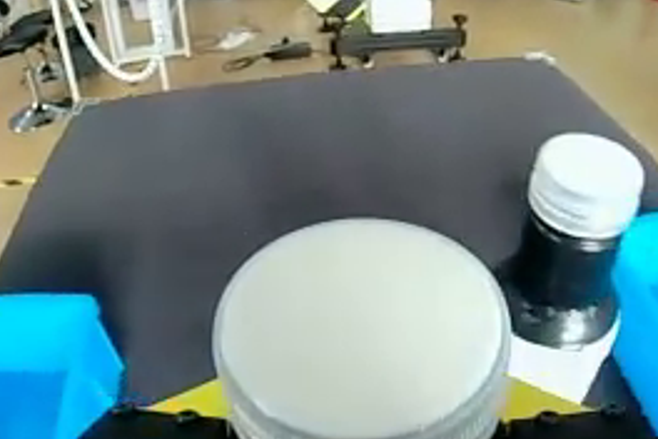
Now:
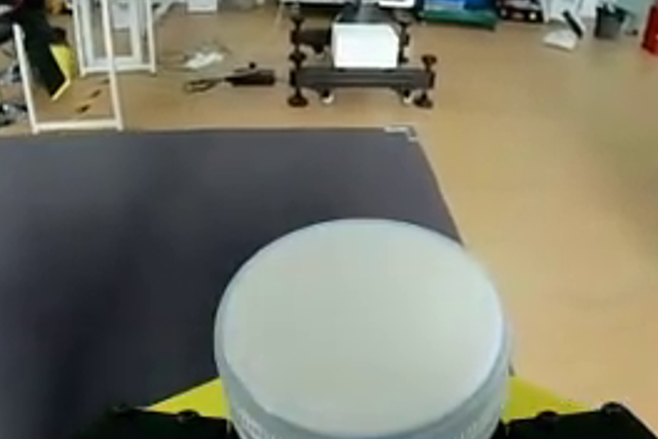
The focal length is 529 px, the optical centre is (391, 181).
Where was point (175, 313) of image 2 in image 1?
[456, 194]
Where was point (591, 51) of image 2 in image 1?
[598, 1]
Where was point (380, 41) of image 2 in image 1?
[412, 5]
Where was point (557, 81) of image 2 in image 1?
[570, 31]
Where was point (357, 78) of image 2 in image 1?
[395, 42]
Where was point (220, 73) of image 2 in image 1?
[257, 50]
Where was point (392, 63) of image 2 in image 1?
[426, 25]
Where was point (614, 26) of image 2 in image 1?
out of view
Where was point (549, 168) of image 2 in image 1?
hidden
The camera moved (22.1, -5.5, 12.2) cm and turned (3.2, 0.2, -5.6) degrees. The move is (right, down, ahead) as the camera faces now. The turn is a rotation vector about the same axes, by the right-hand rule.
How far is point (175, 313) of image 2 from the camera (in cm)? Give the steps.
In image 1: (456, 194)
Lens distortion: too large to triangulate
Depth: about 37.0 cm
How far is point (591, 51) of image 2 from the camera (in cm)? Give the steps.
In image 1: (598, 1)
Lens distortion: too large to triangulate
Depth: about 352.7 cm
